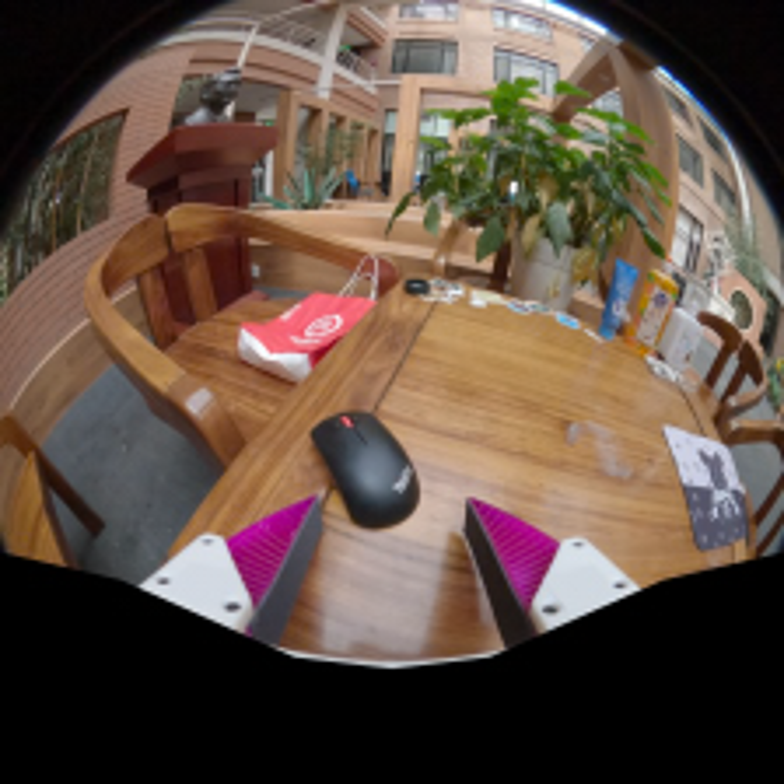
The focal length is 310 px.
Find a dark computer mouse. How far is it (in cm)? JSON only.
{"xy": [376, 481], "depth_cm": 19.4}
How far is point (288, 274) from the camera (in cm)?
187.2
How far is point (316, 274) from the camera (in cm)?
183.2
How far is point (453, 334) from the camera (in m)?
0.410
